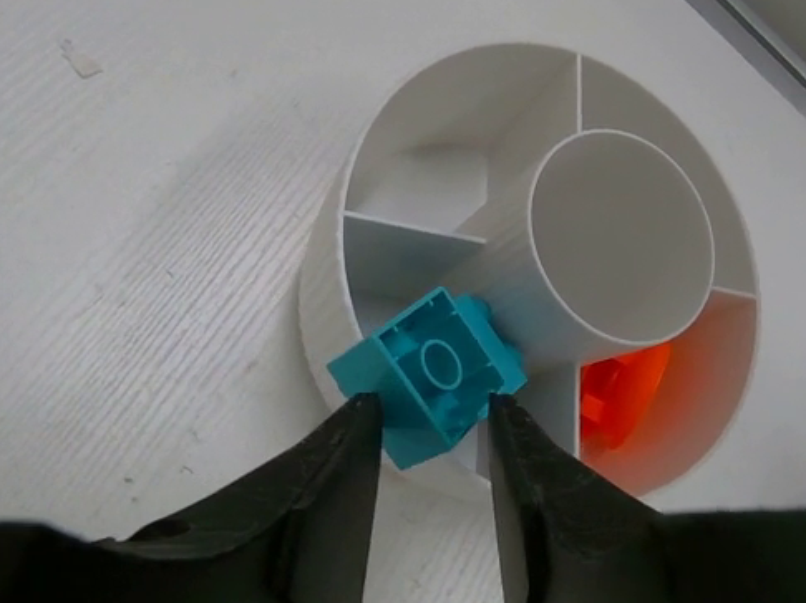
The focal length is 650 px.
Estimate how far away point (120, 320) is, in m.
0.231
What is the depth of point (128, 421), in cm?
22.5
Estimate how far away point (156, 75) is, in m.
0.253
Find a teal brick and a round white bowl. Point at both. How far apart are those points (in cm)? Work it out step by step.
Teal brick: pixel (428, 371), depth ≈ 15.2 cm
Round white bowl: pixel (330, 252), depth ≈ 17.1 cm
Gap across the image ≈ 4.0 cm
Depth gap = 17.1 − 15.2 = 1.9 cm
Total distance = √(gap across the image² + depth gap²) = √(4.0² + 1.9²) = 4.4 cm
